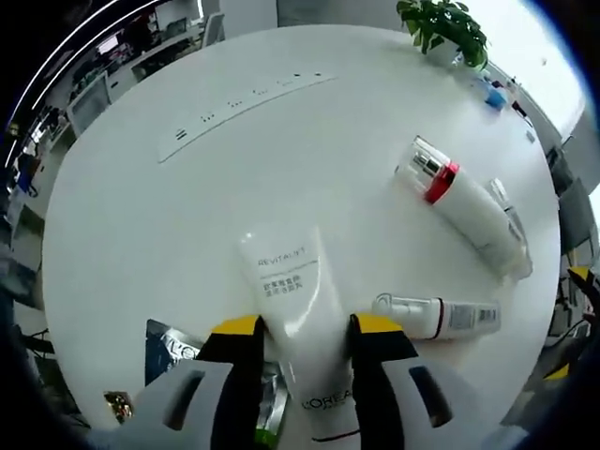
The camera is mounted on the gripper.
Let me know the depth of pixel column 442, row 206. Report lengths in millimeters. 143 millimeters
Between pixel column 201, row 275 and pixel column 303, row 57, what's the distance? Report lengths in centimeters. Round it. 42 centimeters
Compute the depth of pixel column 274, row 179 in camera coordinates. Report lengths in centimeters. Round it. 17 centimeters
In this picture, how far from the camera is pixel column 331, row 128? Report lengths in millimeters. 198 millimeters
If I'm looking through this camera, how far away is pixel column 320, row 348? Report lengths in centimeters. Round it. 9 centimeters
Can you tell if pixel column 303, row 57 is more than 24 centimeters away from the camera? yes
